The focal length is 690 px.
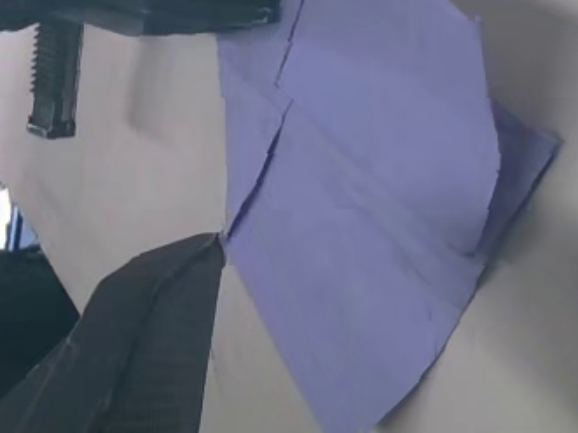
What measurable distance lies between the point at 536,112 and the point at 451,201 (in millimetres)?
22

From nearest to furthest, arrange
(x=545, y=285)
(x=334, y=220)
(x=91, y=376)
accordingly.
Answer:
(x=91, y=376)
(x=545, y=285)
(x=334, y=220)

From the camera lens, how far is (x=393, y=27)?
13.1 cm

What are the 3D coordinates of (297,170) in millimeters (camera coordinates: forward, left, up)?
(161, -2, 11)

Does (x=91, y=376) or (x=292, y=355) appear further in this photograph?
(x=292, y=355)

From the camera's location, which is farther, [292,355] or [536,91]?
[292,355]

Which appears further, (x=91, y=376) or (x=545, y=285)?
(x=545, y=285)

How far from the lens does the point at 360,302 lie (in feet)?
0.459

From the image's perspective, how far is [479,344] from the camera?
117 millimetres

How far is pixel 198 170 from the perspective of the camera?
0.661 feet

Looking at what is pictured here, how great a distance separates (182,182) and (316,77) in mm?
71

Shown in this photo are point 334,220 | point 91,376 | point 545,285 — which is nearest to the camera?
point 91,376

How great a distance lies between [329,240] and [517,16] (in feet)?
0.205

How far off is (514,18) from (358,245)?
0.055m

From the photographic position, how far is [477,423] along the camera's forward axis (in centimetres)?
11.8

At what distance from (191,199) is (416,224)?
95 millimetres

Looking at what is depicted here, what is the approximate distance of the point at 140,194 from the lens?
23.6 centimetres

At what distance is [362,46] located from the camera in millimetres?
139

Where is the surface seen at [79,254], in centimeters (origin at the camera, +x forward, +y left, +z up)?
(28.3, 8.3, -1.5)

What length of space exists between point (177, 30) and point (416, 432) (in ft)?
0.374

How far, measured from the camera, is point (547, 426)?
0.349 feet

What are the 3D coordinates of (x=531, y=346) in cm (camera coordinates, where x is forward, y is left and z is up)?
(10.9, -3.9, -2.1)

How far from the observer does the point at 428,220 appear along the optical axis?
12.4 cm
